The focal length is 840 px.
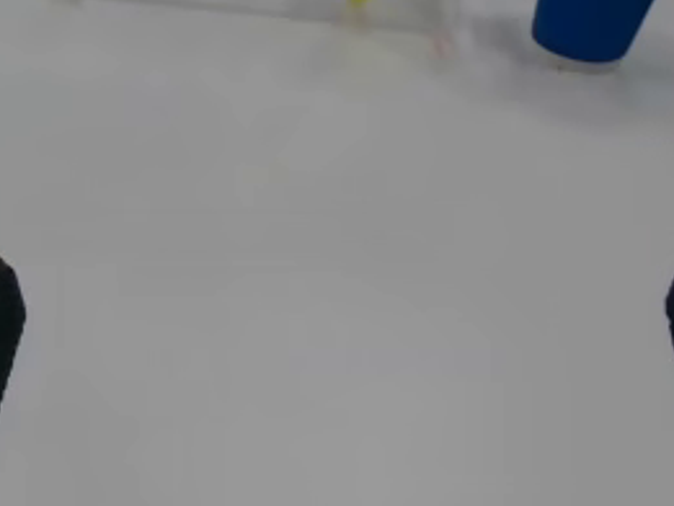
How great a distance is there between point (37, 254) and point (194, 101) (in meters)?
0.141

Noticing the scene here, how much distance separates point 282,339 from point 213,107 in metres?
0.169

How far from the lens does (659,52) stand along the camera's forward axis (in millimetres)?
551

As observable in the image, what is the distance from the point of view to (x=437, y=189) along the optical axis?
0.404 m

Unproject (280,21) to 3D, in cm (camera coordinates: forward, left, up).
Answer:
(52.2, 3.6, 13.9)

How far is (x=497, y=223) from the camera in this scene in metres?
0.390

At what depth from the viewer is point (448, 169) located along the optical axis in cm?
42.0

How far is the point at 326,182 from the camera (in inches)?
15.61

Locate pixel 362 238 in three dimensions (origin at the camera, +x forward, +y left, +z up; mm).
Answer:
(366, -11, 6)

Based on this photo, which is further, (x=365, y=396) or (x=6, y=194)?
(x=6, y=194)

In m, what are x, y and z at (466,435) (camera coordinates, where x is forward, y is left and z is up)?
(0.288, -0.044, -0.063)

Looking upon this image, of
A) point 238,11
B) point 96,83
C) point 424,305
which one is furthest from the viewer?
point 238,11

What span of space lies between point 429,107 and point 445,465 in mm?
239

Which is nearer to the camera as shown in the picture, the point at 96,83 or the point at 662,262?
the point at 662,262

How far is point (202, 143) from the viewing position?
40.9 centimetres

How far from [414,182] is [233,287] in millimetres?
117

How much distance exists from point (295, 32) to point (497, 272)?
229 millimetres

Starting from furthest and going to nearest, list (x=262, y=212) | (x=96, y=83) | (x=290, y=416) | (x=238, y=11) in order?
(x=238, y=11) → (x=96, y=83) → (x=262, y=212) → (x=290, y=416)

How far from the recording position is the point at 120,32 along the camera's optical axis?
48.9 cm

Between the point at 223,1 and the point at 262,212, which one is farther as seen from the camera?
the point at 223,1

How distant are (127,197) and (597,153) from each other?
242mm

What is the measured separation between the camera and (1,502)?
0.793 feet

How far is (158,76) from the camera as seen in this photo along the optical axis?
1.492 feet
